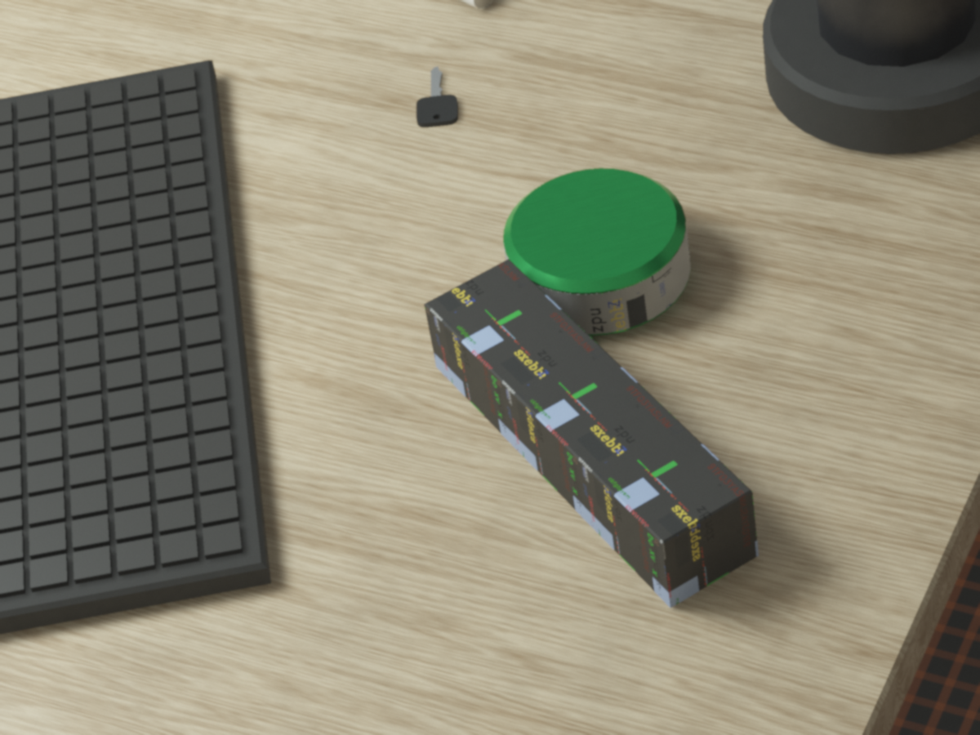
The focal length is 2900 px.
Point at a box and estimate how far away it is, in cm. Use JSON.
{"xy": [594, 433], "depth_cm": 123.4}
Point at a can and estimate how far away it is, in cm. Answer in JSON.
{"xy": [602, 247], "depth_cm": 132.6}
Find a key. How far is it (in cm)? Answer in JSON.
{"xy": [437, 105], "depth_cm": 146.4}
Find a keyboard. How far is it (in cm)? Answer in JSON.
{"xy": [122, 354], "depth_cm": 134.3}
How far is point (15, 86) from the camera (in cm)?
152.5
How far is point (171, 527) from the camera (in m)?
1.26
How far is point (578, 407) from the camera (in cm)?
124.6
